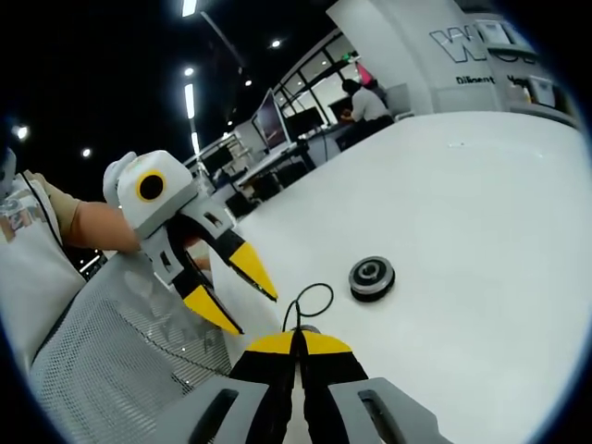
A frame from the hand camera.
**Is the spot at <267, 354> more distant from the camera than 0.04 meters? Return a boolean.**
True

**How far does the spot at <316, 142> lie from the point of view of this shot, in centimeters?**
Estimated at 197.3 centimeters.

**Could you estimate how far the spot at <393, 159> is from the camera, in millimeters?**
Maybe 419 millimeters.

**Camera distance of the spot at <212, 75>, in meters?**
2.213 meters from the camera.

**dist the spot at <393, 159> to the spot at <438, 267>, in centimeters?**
~36.1 centimeters

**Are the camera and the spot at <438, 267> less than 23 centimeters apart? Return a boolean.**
True

